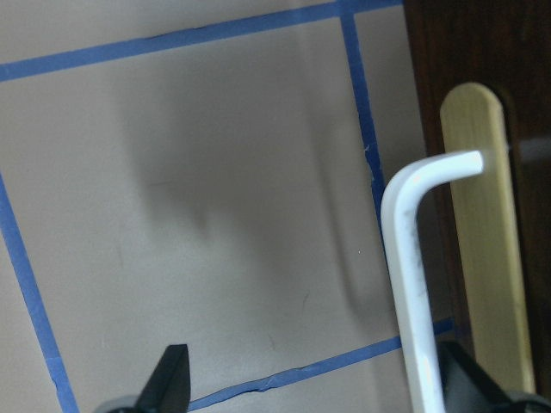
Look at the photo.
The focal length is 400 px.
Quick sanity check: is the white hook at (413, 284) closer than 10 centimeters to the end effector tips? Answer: yes
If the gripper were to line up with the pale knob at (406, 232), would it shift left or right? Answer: right
